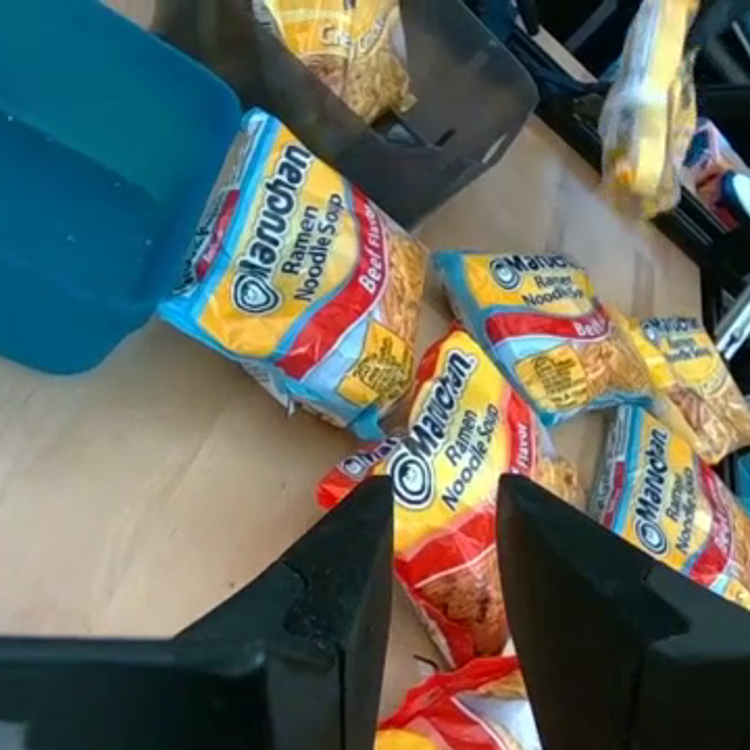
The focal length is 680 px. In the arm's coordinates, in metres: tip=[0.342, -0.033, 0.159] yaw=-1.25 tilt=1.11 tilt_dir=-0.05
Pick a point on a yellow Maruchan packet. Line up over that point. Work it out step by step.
Yellow Maruchan packet: at (703, 409)
Where the gripper would land: (111, 686)
Error right in the picture: about 0.323 m
Error up in the picture: about 0.204 m
Picture right, in the arm's axes = (cos(yaw), sin(yaw)) = (cos(-1.25), sin(-1.25)) = (0.315, -0.949)
Picture up, in the arm's axes = (-sin(yaw), cos(yaw)) = (0.949, 0.315)
Move = error right * picture right + error up * picture up = 0.323 * (0.315, -0.949) + 0.204 * (0.949, 0.315) = (0.295, -0.242) m
New position = tip + move = (0.342, -0.033) + (0.295, -0.242) = (0.637, -0.275) m
Length of the move = sqrt(0.295^2 + (-0.242)^2) = 0.382 m
Lined up before moving (within 0.02 m)? 0.382 >= 0.02, so no
